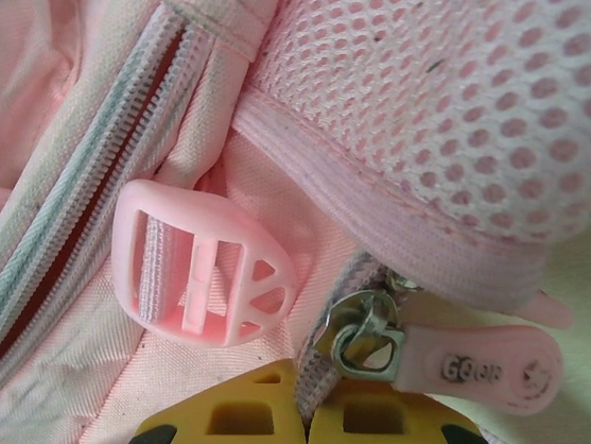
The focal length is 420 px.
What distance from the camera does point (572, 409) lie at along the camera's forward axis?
0.109 metres

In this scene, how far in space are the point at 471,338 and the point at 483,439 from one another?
0.015 m

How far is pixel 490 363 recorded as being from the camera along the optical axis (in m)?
0.065

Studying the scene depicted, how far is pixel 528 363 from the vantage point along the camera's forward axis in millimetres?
65

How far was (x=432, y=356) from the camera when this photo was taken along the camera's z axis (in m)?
0.064

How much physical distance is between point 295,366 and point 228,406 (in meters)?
0.018

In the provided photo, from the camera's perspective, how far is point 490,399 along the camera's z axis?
0.212 ft

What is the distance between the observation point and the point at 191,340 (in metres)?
0.096

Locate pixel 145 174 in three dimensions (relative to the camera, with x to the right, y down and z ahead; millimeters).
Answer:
(-35, -11, 99)

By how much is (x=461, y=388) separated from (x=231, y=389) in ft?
0.131

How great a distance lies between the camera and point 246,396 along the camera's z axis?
0.073 m

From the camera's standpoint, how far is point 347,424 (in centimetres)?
7.1

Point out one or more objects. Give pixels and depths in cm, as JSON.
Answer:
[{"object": "pink fabric strip", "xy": [310, 369], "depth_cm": 7.1}]

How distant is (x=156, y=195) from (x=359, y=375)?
5.4 cm

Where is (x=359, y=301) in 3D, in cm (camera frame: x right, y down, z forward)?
(1.1, 1.3, 6.8)
